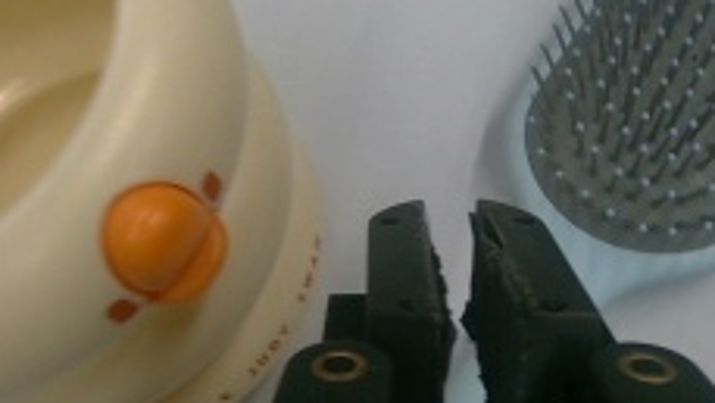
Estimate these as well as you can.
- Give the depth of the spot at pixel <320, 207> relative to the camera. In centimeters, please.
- 18.0 cm
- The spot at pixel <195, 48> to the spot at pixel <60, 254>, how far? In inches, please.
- 1.5 in
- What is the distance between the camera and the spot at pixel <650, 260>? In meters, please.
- 0.157 m
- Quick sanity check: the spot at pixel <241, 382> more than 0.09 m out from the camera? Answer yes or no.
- yes
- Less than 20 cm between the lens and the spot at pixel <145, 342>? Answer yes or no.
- yes
